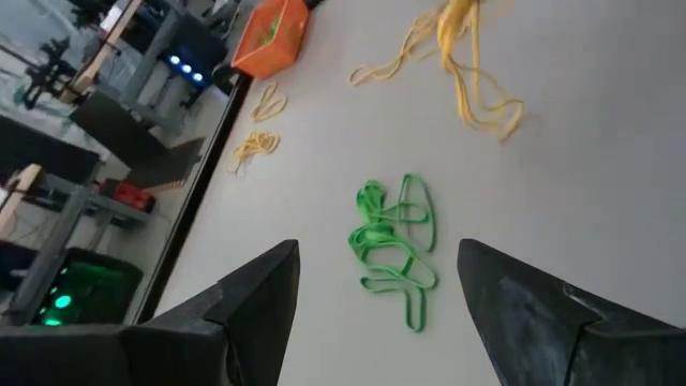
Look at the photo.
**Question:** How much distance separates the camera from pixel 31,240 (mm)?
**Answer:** It's about 2632 mm away.

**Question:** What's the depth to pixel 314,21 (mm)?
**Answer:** 606 mm or so.

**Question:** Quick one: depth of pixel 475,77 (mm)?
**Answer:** 332 mm from the camera.

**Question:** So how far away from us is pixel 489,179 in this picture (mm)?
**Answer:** Approximately 278 mm.

